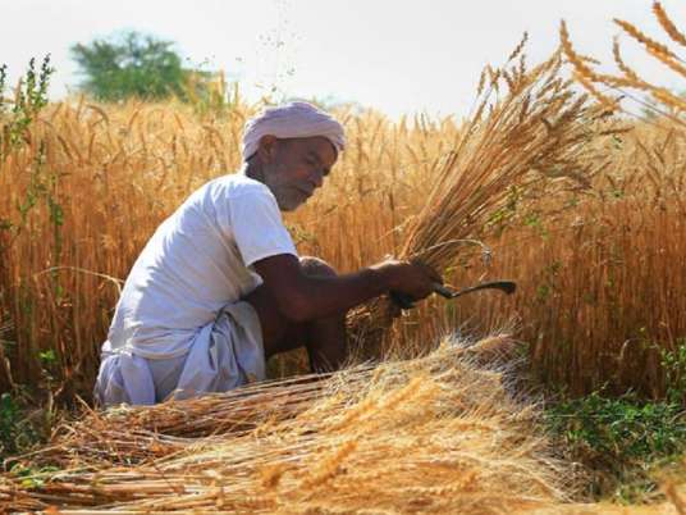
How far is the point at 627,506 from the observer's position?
74.0 inches

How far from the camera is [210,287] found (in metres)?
3.25

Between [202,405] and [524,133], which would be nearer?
[202,405]

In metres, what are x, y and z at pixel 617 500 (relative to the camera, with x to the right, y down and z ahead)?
(0.47, 0.42, 2.17)

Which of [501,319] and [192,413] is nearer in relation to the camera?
[192,413]

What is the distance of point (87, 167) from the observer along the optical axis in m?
4.18

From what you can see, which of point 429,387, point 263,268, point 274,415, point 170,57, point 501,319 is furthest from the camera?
point 170,57

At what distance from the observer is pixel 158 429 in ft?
9.00

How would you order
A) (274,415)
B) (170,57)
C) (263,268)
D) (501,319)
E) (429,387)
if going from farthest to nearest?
(170,57), (501,319), (263,268), (274,415), (429,387)

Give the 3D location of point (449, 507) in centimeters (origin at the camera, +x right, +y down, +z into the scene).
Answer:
(16, 37, 187)

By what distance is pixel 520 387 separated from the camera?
3.75 meters

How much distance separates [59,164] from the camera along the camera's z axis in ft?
13.4

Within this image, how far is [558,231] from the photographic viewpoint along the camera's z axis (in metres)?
4.00

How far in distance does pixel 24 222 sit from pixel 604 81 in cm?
223

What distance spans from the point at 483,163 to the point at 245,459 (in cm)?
141

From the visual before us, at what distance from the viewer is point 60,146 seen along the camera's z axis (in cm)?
423

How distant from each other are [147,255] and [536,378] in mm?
1263

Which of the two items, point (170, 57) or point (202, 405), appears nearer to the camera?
point (202, 405)

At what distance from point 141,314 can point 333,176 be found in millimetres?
1893

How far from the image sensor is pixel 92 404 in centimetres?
366

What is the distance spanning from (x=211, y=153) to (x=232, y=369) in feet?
5.76

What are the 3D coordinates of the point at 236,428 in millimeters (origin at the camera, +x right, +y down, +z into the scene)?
(-230, 368, 2733)

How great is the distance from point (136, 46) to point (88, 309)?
24017mm
